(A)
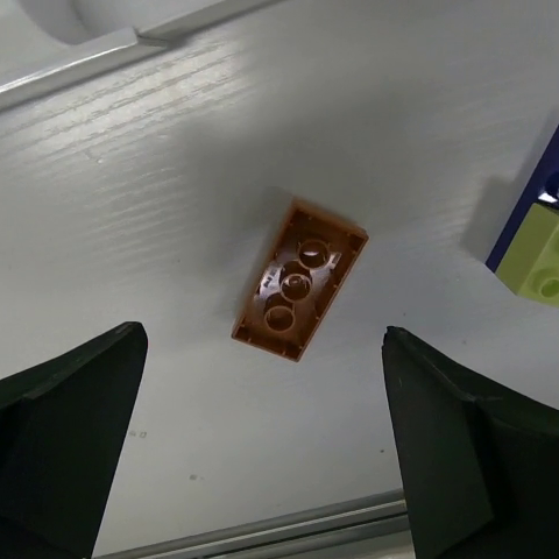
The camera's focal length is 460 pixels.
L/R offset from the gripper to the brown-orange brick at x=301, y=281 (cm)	right 1.5
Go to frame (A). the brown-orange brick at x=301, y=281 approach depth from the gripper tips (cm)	3.7
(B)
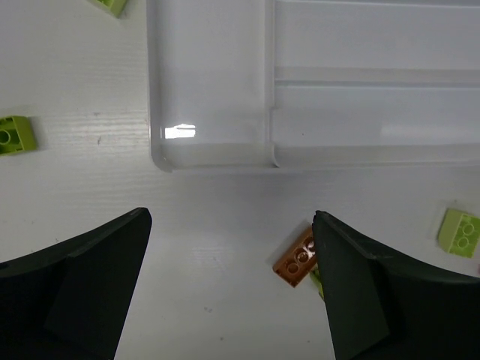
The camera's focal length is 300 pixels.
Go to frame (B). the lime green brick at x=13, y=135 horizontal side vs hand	left
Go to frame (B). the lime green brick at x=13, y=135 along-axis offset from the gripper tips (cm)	11.3
